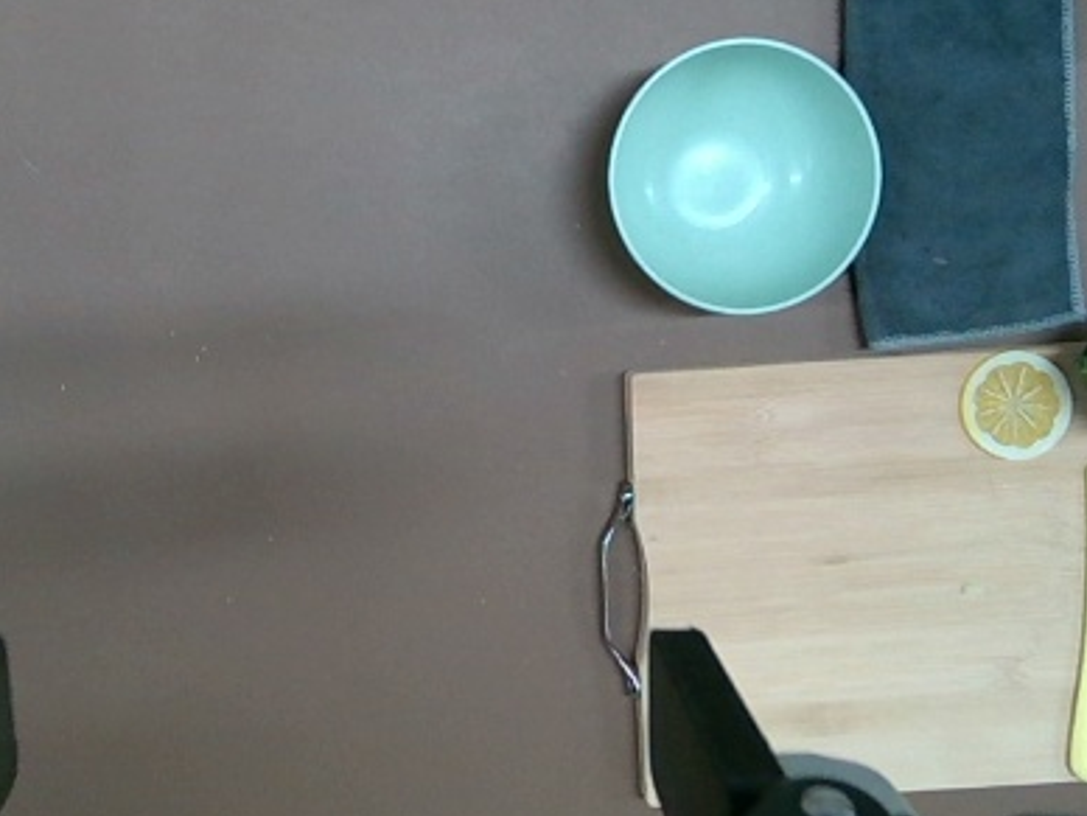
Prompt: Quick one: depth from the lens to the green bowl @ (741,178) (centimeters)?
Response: 56.4 cm

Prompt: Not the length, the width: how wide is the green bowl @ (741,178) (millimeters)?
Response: 133 mm

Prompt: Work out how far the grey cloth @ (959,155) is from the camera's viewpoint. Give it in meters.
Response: 0.572 m

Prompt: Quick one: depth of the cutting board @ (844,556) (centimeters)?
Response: 57.3 cm

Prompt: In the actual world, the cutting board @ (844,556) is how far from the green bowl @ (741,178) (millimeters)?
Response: 209 mm

